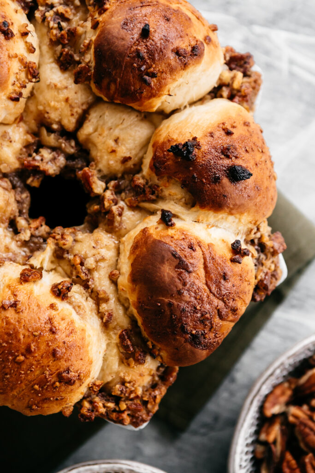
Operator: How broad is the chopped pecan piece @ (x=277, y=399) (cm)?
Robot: 1.4
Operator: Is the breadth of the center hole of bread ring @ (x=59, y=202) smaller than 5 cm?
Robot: Yes
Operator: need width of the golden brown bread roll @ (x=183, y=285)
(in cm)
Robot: 7.1
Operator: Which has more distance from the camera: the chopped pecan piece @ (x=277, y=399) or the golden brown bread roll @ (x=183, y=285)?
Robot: chopped pecan piece
